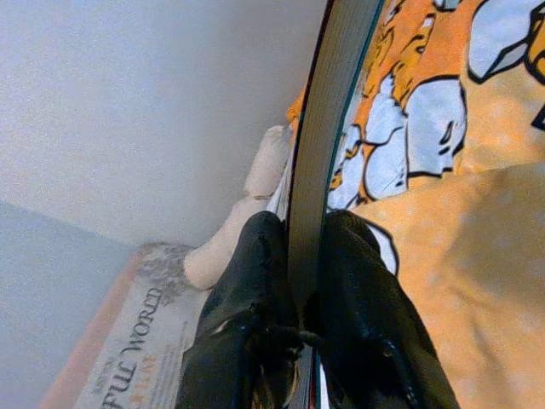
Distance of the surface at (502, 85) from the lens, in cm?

28.0 cm

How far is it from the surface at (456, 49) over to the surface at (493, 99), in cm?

12.5 cm

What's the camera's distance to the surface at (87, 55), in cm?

83.6 cm

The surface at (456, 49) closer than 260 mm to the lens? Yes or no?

no

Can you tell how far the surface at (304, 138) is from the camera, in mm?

67 mm

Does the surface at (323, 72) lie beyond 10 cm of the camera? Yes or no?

no

